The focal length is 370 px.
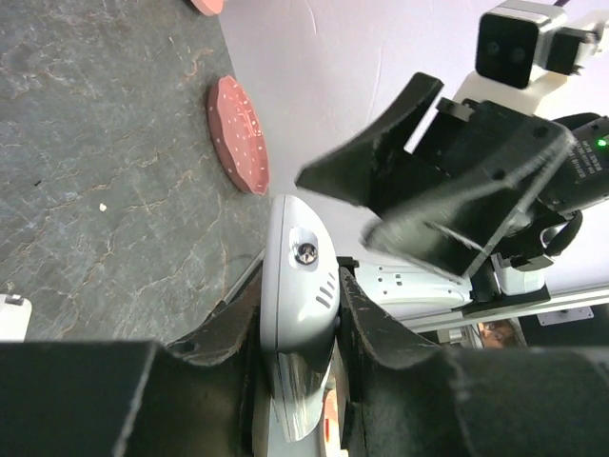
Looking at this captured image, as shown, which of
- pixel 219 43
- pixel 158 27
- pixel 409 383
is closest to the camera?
pixel 409 383

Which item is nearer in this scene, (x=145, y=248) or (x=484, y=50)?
(x=484, y=50)

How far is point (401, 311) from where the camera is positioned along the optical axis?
841 mm

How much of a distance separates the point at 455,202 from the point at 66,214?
0.257 m

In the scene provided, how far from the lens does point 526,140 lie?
201 mm

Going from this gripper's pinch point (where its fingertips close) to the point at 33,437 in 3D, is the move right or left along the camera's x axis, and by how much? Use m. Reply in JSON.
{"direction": "left", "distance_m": 0.019}

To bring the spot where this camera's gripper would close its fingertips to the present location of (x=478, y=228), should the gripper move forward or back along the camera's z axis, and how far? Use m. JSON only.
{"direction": "forward", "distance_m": 0.065}

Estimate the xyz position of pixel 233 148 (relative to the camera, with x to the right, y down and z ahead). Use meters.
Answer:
(-0.120, -0.127, 0.584)

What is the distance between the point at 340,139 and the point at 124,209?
1.664 feet

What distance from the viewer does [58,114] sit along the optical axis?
273mm

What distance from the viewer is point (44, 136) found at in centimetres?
25.7

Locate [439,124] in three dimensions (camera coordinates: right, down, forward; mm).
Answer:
(92, -75, 265)

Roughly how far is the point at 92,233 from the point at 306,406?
0.246m

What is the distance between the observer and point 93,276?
273mm

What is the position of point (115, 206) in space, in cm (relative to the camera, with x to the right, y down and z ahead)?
(-16.3, -2.0, 31.1)

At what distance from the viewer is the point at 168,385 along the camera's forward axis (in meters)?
0.037

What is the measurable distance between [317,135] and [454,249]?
57.2 cm

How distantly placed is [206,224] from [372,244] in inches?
12.67

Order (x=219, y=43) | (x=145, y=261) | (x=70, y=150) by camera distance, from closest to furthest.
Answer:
1. (x=70, y=150)
2. (x=145, y=261)
3. (x=219, y=43)

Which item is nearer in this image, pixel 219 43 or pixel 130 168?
pixel 130 168

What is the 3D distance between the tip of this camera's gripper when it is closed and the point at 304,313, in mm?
65

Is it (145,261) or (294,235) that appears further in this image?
(145,261)

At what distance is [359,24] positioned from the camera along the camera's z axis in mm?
681

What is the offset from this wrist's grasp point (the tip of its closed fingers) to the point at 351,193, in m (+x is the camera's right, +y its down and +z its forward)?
(0.031, -0.044, 0.108)

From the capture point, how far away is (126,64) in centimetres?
36.8

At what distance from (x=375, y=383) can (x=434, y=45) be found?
747 millimetres

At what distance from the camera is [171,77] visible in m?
0.456
